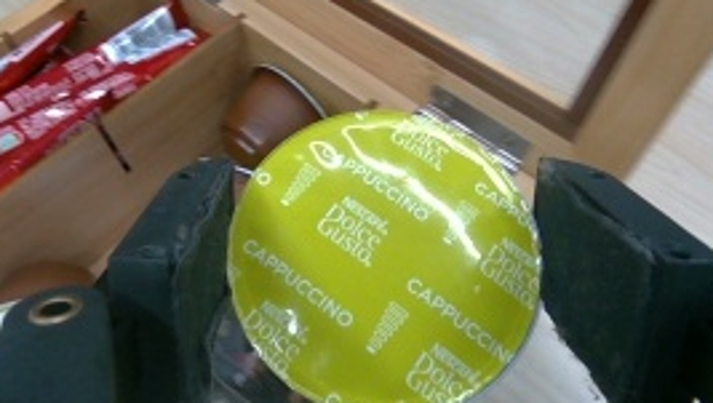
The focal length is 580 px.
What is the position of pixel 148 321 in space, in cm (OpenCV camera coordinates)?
(-2.4, 1.4, 6.7)

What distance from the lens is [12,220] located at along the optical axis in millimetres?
195

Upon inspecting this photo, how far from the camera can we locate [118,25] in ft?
0.852

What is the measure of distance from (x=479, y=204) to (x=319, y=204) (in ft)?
0.079

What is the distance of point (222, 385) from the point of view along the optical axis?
0.172 metres

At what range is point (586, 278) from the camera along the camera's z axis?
0.270 ft

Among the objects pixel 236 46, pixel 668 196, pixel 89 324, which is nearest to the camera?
pixel 89 324

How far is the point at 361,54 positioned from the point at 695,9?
106mm

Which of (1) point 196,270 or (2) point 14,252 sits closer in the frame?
(1) point 196,270

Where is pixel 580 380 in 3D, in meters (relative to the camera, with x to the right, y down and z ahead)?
(0.084, 0.067, 0.227)

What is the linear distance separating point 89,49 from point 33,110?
40 mm

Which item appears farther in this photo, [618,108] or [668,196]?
[668,196]

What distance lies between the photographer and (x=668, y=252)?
2.75 inches

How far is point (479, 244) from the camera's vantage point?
86mm

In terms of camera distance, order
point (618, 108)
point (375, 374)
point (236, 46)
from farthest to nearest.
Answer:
1. point (236, 46)
2. point (618, 108)
3. point (375, 374)

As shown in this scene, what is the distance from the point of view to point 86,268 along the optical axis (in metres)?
0.237

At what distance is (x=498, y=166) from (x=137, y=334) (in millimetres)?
57

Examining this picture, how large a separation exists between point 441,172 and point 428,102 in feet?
0.375

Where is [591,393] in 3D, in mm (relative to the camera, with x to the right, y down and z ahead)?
(87, 71, 224)

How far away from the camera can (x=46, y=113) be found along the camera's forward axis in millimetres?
204

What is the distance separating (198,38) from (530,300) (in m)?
0.204

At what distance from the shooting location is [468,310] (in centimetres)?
8.4

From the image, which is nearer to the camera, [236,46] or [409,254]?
[409,254]
